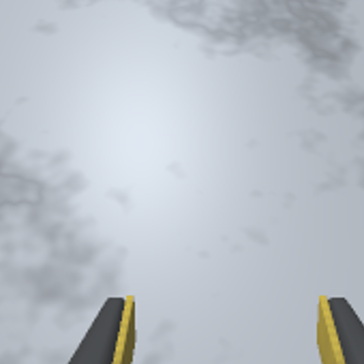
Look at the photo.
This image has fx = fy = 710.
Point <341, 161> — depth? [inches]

The camera is 8.2 in from point <341, 161>.

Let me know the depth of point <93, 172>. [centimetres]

It's roughly 20.5 cm from the lens.

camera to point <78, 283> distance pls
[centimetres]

Depth: 18.1 cm.

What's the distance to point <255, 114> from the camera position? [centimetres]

Approximately 22.0 cm.

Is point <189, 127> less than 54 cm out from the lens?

yes

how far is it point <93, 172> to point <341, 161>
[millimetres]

Approximately 73 mm.

